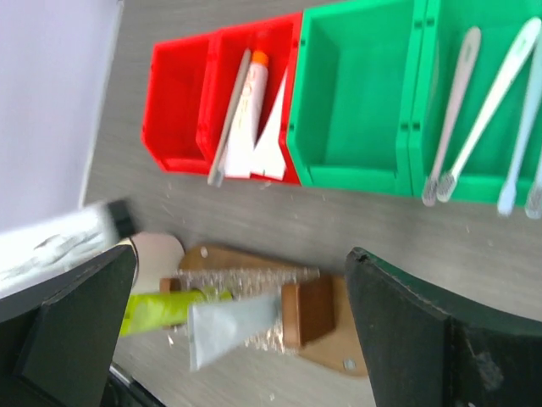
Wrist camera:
Report the depth value at the surface at (527, 256).
Options: 80.7 cm | 124.6 cm | 52.2 cm | 33.8 cm
33.8 cm
depth from camera for the surface at (407, 370)
Options: 3.7 cm | 9.5 cm | 5.9 cm | 2.3 cm
9.5 cm
Distance of the surface at (105, 247) from the lens?
Options: 45.7 cm | 5.5 cm | 11.2 cm | 22.6 cm
22.6 cm
How big is the depth gap between the surface at (289, 43) and the surface at (511, 46)?
Options: 9.0 cm | 42.4 cm | 19.5 cm
9.0 cm
How far does the camera sit from the surface at (448, 312)?
Options: 5.7 cm | 8.1 cm | 11.7 cm | 16.8 cm
8.1 cm
What depth does the camera see the surface at (248, 275) at?
Options: 277.3 cm | 38.4 cm | 74.3 cm | 143.5 cm
38.4 cm
